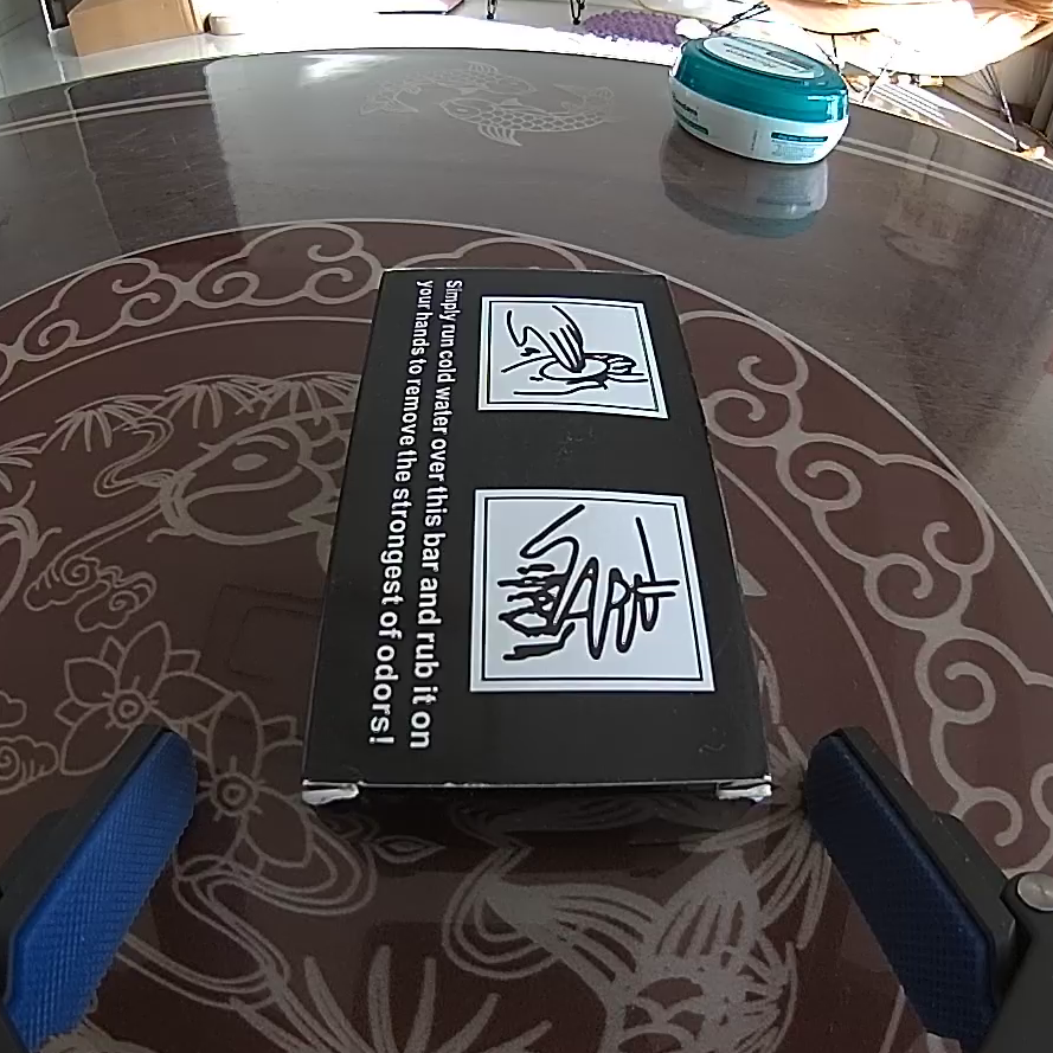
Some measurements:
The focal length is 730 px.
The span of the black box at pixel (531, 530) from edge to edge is 56 mm.
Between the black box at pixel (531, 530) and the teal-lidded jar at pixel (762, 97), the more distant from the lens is the teal-lidded jar.
